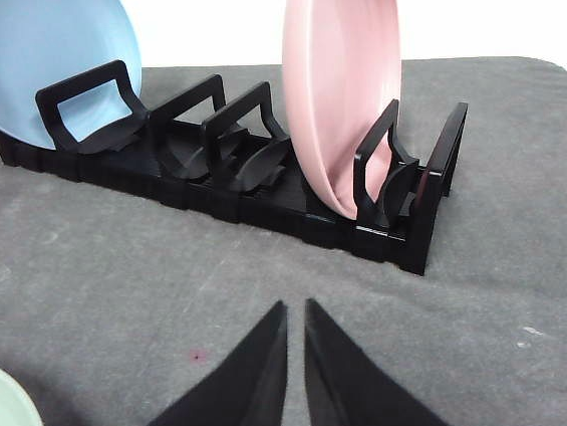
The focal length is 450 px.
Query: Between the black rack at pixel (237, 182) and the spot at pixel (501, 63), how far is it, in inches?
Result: 20.5
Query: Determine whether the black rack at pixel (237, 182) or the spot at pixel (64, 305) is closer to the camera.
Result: spot at pixel (64, 305)
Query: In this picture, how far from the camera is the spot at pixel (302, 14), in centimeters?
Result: 23.2
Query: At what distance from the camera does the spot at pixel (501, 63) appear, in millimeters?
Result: 676
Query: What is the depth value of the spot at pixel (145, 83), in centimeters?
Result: 62.9
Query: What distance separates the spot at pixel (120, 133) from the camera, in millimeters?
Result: 451
